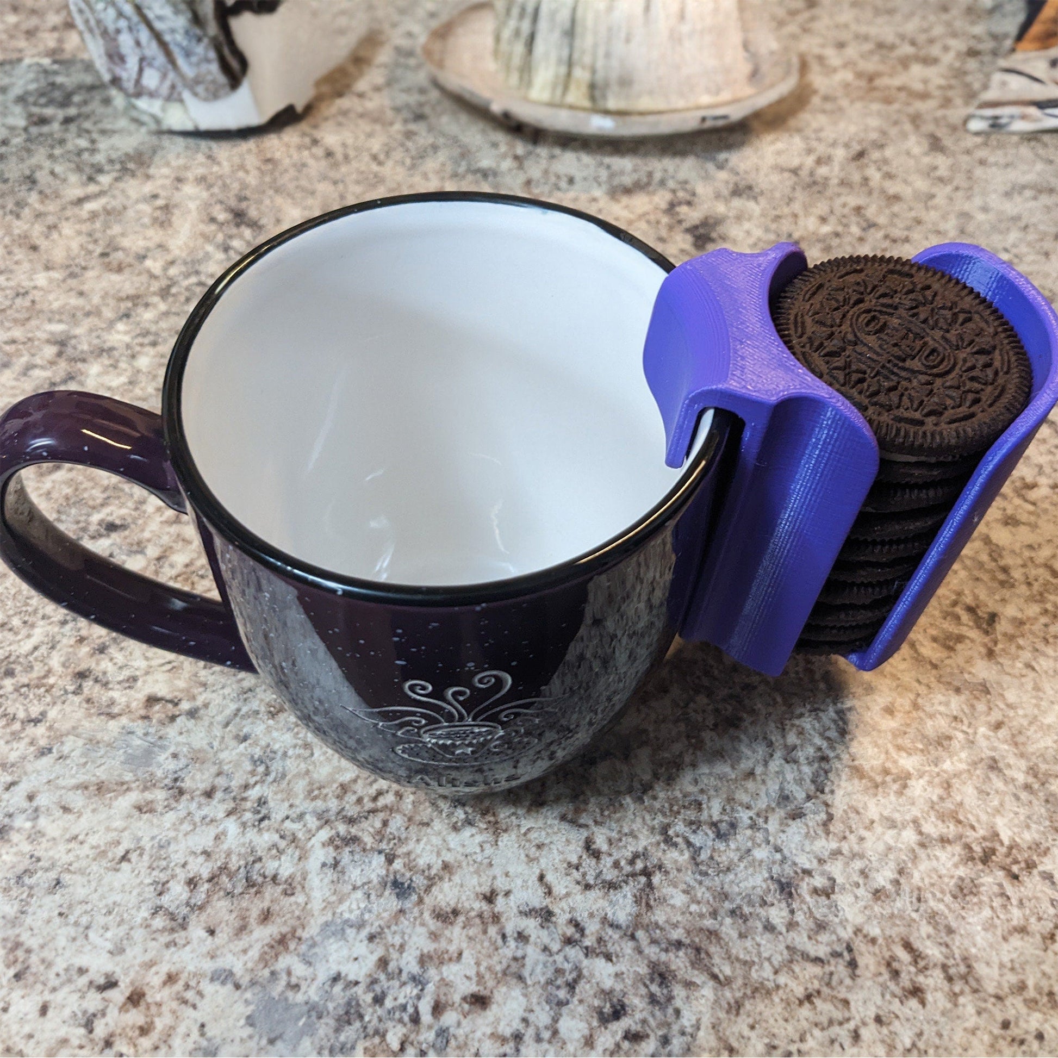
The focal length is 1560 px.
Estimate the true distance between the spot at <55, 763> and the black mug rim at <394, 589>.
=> 13.1 cm
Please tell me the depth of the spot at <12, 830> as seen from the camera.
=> 35.2 cm
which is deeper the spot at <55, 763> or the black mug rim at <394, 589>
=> The spot at <55, 763>
